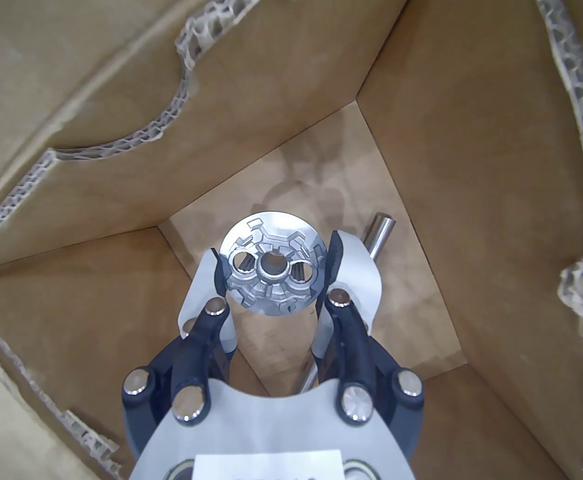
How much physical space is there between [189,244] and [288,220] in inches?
5.91

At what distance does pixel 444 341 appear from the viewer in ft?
0.767

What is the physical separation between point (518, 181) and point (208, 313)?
12.3 cm

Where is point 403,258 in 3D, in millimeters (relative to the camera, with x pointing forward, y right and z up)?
(218, 108, -20)

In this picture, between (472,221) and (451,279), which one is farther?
(451,279)

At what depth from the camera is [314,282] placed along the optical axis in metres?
0.119

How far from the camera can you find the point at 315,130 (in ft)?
0.643

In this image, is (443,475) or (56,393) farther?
(443,475)

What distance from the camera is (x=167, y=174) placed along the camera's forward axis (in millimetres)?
125

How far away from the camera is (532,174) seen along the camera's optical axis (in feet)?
0.231

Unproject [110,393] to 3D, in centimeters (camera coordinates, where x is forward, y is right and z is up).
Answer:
(12.2, -10.4, -8.9)

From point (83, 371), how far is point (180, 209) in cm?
14.5

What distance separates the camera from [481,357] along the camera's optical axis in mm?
191

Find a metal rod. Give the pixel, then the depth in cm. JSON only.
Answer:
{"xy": [382, 236], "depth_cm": 20.2}

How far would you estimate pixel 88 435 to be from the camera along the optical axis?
0.101 metres

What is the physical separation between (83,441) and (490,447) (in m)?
0.277

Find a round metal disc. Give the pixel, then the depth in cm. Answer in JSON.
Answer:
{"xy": [273, 253], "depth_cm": 12.3}

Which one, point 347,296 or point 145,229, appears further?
point 145,229

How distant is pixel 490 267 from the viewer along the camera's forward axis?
0.120 meters
